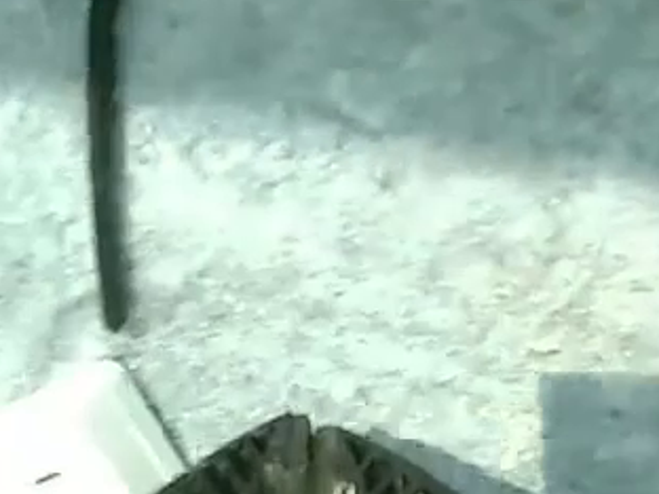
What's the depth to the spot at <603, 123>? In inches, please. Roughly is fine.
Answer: 5
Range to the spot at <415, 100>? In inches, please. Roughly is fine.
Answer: 5
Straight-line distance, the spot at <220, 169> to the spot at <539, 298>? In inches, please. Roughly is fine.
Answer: 2
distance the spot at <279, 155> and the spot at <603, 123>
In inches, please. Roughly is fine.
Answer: 2
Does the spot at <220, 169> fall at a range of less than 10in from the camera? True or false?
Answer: true
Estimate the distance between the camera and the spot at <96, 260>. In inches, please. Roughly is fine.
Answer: 6
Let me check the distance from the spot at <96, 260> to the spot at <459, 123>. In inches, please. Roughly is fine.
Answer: 2
